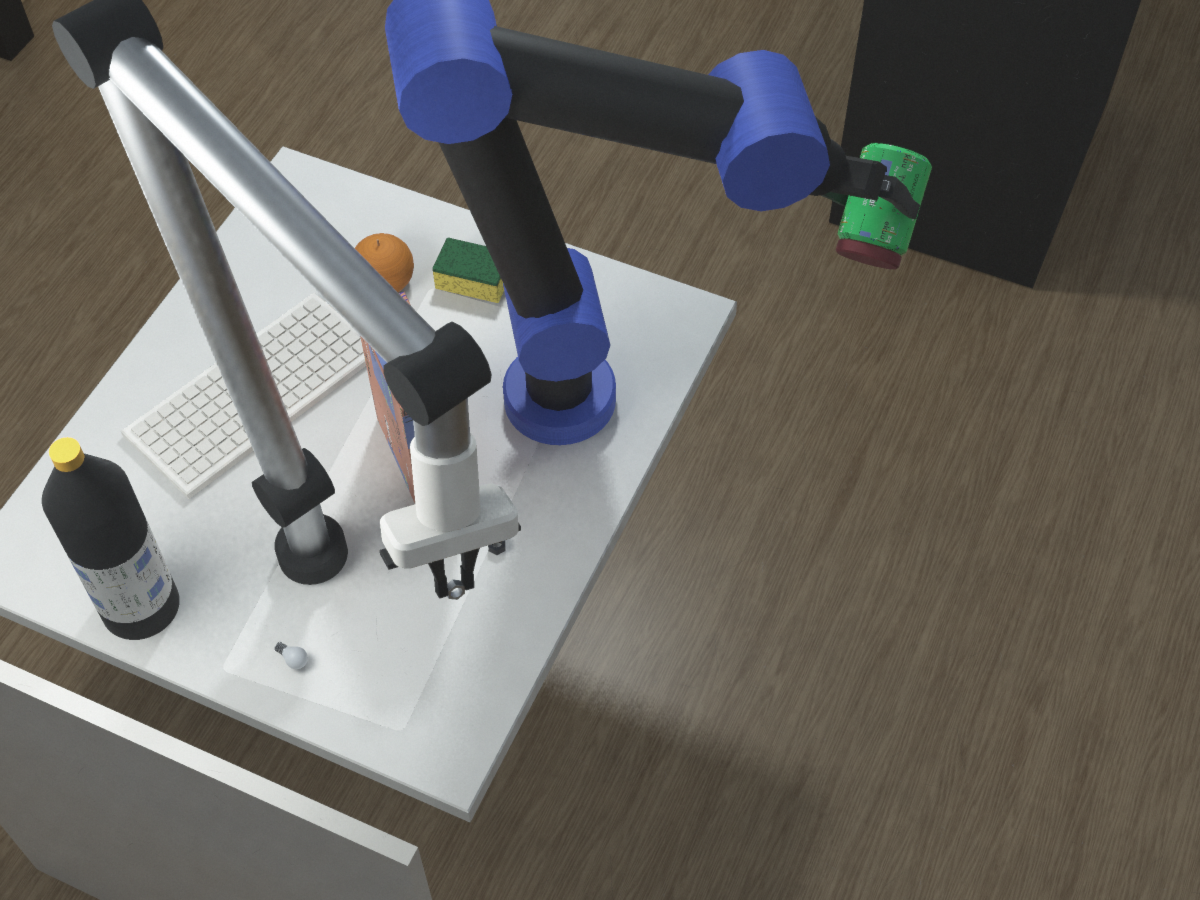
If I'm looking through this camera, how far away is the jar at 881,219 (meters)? 1.80 meters
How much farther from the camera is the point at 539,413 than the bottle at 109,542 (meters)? 0.29 meters
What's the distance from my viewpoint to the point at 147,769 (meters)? 1.66 meters
